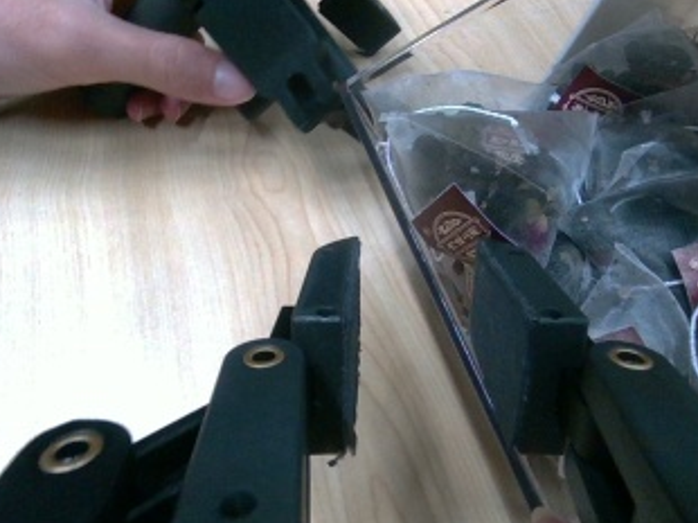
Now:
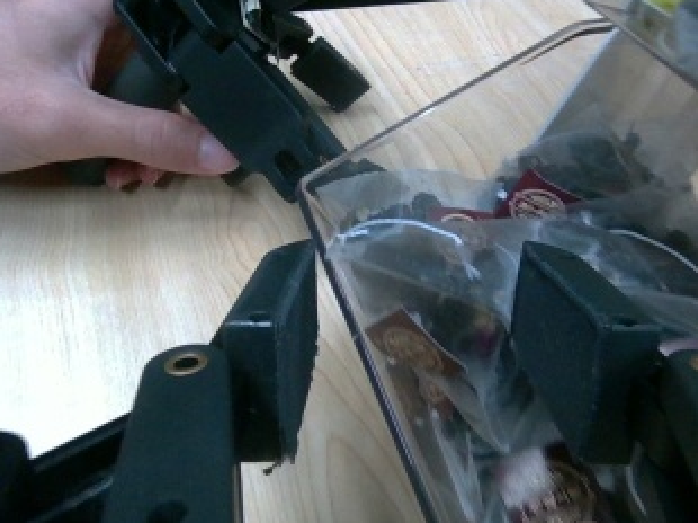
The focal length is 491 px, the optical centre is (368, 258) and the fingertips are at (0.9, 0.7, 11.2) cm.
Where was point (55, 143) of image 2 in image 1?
[69, 62]
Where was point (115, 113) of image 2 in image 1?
[130, 35]
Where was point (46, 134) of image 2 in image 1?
[60, 52]
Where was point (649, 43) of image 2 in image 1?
out of view
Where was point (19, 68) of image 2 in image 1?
out of view
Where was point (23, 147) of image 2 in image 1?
[38, 65]
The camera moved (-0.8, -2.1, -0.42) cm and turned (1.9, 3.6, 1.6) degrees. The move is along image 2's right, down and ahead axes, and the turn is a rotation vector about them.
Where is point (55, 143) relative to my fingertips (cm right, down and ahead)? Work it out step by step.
In image 1: (69, 62)
Lens distortion: small
Corrected for the turn = (69, 62) rotated by (-1.9, -3.6, -1.6) degrees = (24, 82)
Disparity in y = 82 − 143 = -61 px
Pixels from centre = 82 − 258 = -176 px
Depth = (focal length × move down − pixels from centre × move ahead) ÷ disparity = (491 × (-2.1) − (-176) × (-0.42)) ÷ (-61) = (-1031.1 − 73.92) ÷ (-61) = -1105.02 ÷ (-61) = 18.1 cm
Right of the camera ≈ -11.7 cm
Down from the camera ≈ -4.3 cm
From the fingertips = (right, down, depth) − fingertips = (-11.7, -4.3, 18.1) − (0.9, 0.7, 11.2) = (-12.6, -5.0, 6.9) cm
Between the fingers? no
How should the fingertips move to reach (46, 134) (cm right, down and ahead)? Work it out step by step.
In image 1: (60, 52)
Lens distortion: small
Corrected for the turn = (60, 52) rotated by (-1.9, -3.6, -1.6) degrees = (14, 72)
Disparity in y = 72 − 134 = -62 px
Pixels from centre = 72 − 258 = -186 px
Depth = (focal length × move down − pixels from centre × move ahead) ÷ disparity = (491 × (-2.1) − (-186) × (-0.42)) ÷ (-62) = (-1031.1 − 78.12) ÷ (-62) = -1109.22 ÷ (-62) = 17.9 cm
Right of the camera ≈ -11.9 cm
Down from the camera ≈ -4.6 cm
From the fingertips = (right, down, depth) − fingertips = (-11.9, -4.6, 17.9) − (0.9, 0.7, 11.2) = (-12.8, -5.3, 6.7) cm
Between the fingers? no
